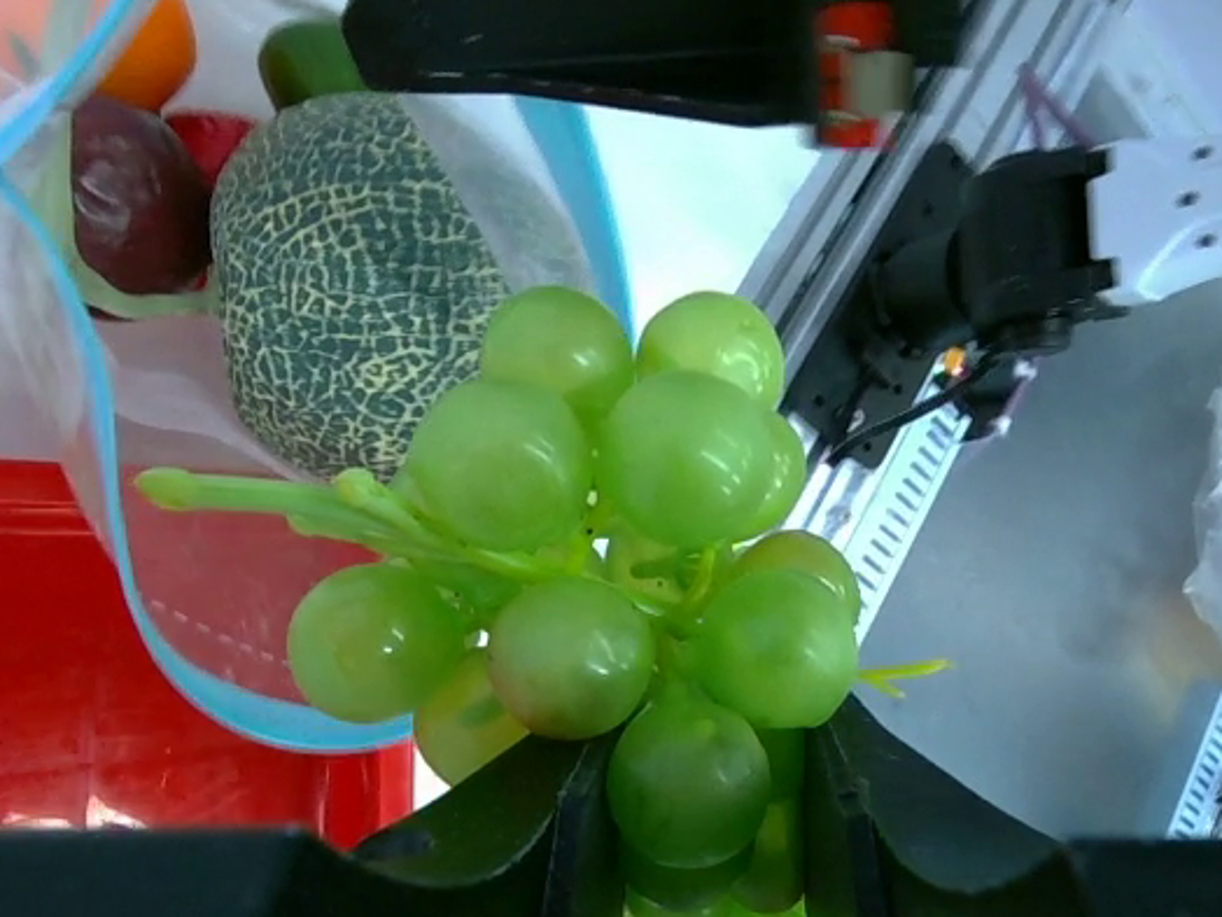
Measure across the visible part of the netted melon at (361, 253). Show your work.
Real size: about 9.1 cm
Edges: (239, 413), (437, 156)
Size in the image = sqrt((437 - 239)^2 + (413 - 156)^2) = 324 px
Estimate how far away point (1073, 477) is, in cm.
61.5
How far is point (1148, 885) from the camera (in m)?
0.03
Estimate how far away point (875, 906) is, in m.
0.06
